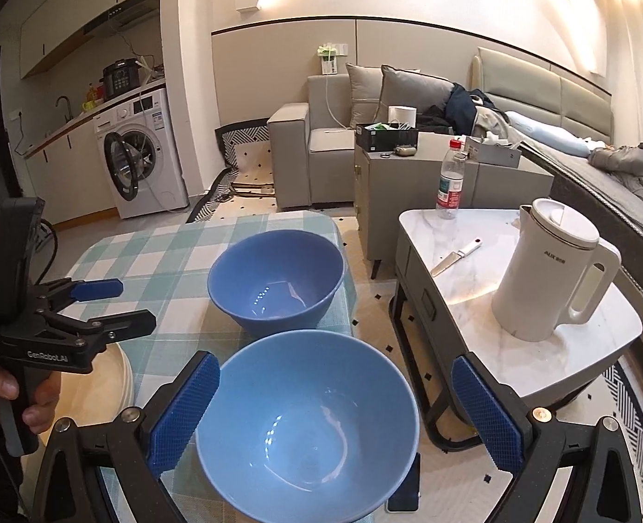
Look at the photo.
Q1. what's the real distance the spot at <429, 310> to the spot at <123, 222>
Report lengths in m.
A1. Close to 2.083 m.

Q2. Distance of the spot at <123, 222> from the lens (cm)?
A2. Somewhere near 171.0 cm.

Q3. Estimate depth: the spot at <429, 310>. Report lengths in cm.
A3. Depth: 58.6 cm.

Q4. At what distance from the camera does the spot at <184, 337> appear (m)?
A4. Roughly 0.360 m.

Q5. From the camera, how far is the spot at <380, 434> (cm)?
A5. Estimated at 20.0 cm.

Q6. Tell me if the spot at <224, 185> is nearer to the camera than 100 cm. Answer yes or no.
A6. no

